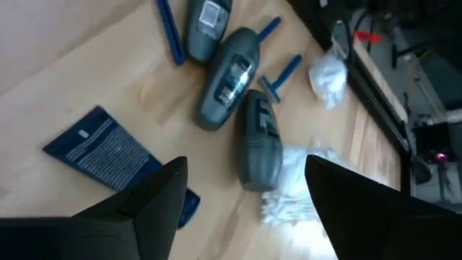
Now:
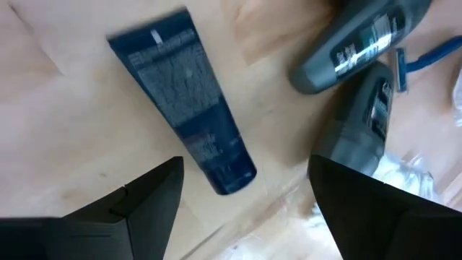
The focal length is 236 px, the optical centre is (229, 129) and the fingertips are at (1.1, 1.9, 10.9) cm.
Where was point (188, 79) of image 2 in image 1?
[119, 153]
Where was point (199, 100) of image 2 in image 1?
[133, 165]
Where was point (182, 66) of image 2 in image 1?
[111, 145]
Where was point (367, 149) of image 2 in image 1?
[270, 148]
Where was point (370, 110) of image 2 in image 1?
[259, 122]
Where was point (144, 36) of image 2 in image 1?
[74, 137]
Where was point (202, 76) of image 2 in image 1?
[130, 147]
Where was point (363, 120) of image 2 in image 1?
[257, 130]
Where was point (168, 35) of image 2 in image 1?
[94, 129]
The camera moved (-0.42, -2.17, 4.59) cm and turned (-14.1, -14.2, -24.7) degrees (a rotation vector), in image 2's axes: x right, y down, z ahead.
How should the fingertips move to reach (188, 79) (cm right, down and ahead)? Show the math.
Same point in image 1: (119, 153)
Lens distortion: small
Without the rotation = (119, 153) rotated by (14.1, 14.2, 24.7) degrees = (193, 63)
Parallax in y = 63 − 79 = -16 px
Pixels from centre = 63 − 129 = -66 px
Depth = (focal length × move down − pixels from centre × move ahead) ÷ parallax = (236 × (-2.17) − (-66) × 4.59) ÷ (-16) = (-512.12 − (-302.94)) ÷ (-16) = -209.18 ÷ (-16) = 13.1 cm
Right of the camera = (x − centre x) × depth ÷ focal length = (188 − 229) × 13.1 ÷ 236 = -2.3 cm
Down from the camera = (y − centre y) × depth ÷ focal length = (79 − 129) × 13.1 ÷ 236 = -2.8 cm
Offset = (right, down, depth) − fingertips = (-2.3, -2.8, 13.1) − (1.1, 1.9, 10.9) = (-3.4, -4.7, 2.2) cm
Is that point where the fingertips would close? no
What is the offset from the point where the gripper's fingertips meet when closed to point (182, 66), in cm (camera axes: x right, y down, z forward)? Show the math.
Same point in image 1: (111, 145)
Lens distortion: small
Without the rotation = (111, 145) rotated by (14.1, 14.2, 24.7) degrees = (189, 52)
Parallax in y = 52 − 66 = -14 px
Pixels from centre = 52 − 129 = -77 px
Depth = (focal length × move down − pixels from centre × move ahead) ÷ parallax = (236 × (-2.17) − (-77) × 4.59) ÷ (-14) = (-512.12 − (-353.43)) ÷ (-14) = -158.69 ÷ (-14) = 11.3 cm
Right of the camera = (x − centre x) × depth ÷ focal length = (182 − 229) × 11.3 ÷ 236 = -2.3 cm
Down from the camera = (y − centre y) × depth ÷ focal length = (66 − 129) × 11.3 ÷ 236 = -3.0 cm
Offset = (right, down, depth) − fingertips = (-2.3, -3.0, 11.3) − (1.1, 1.9, 10.9) = (-3.4, -4.9, 0.4) cm
Is that point where the fingertips would close? no
